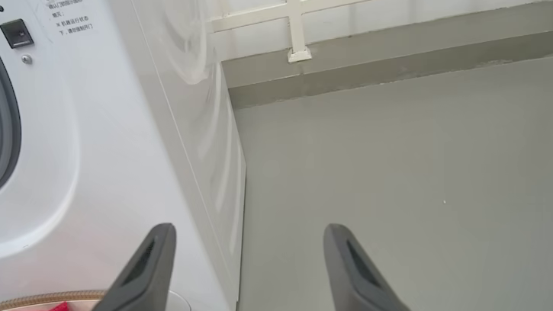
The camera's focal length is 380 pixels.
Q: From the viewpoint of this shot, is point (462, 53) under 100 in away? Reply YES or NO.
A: YES
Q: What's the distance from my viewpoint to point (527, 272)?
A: 570 mm
